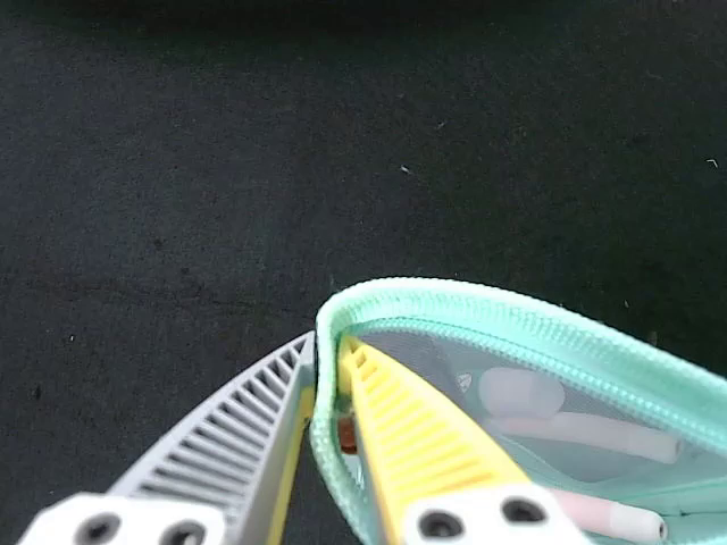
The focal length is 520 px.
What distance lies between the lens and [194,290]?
28.9 cm

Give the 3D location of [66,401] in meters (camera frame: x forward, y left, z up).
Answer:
(0.279, 0.153, -0.073)

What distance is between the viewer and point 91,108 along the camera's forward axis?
31.6cm

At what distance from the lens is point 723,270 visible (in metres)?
0.285

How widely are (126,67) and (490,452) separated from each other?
1.063 ft

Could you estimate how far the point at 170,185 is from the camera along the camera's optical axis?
30.3 centimetres

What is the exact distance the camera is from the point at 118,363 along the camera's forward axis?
282 mm

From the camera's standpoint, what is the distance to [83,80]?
32.1 cm

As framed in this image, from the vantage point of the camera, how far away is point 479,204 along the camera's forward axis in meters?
0.295

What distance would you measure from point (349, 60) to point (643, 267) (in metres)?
0.208

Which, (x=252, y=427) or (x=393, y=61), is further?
(x=393, y=61)

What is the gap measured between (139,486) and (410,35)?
0.999 feet

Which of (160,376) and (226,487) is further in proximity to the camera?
(160,376)

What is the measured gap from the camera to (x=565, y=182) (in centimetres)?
29.7

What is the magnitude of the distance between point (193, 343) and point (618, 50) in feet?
0.997

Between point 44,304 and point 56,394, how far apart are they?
0.166 ft

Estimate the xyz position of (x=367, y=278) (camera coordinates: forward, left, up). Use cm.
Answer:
(28.7, -0.9, -0.7)

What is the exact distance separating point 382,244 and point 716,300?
184mm

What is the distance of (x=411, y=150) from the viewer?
0.303m

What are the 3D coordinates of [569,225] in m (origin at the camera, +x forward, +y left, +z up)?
(0.292, -0.123, 0.023)
